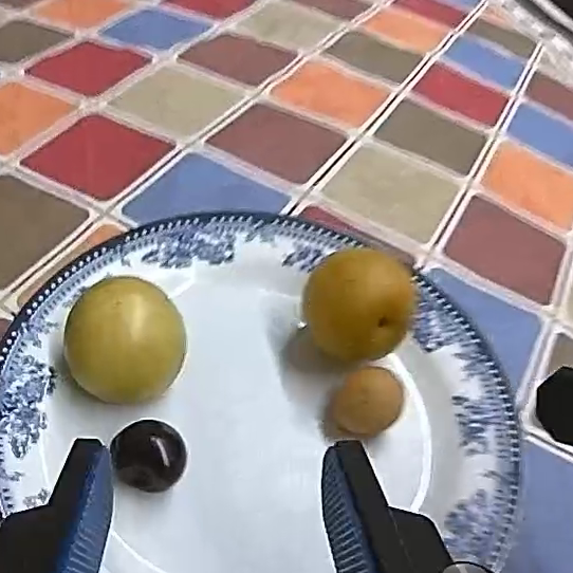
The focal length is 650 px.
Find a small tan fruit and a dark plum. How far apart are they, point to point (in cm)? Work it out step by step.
Small tan fruit: pixel (368, 401), depth ≈ 24.6 cm
Dark plum: pixel (148, 456), depth ≈ 22.1 cm
Difference in the image plane ≈ 8.4 cm
Depth difference = 24.6 - 22.1 = 2.5 cm
Distance = √(difference in the image plane² + depth difference²) = √(8.4² + 2.5²) = 8.8 cm
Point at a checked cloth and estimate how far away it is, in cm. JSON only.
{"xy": [119, 105], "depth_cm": 40.2}
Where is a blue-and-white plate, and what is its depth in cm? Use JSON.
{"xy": [479, 422], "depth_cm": 25.4}
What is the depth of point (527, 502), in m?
0.241
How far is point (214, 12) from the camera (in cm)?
50.3
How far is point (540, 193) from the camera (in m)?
0.380
